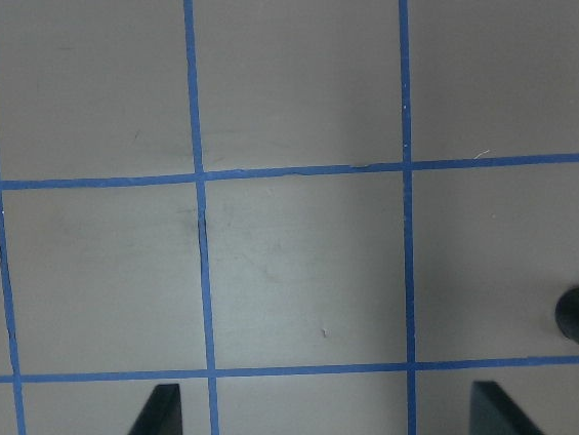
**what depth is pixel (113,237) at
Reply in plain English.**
It's 559 mm away.

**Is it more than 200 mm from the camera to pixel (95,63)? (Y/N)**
Y

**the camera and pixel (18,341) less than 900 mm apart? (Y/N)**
Y

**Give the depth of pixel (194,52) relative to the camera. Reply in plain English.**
The depth is 538 mm.

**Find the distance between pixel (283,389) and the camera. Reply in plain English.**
Estimated at 571 mm.

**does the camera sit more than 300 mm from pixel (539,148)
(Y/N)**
Y

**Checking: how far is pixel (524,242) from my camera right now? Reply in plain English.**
550 mm or so.

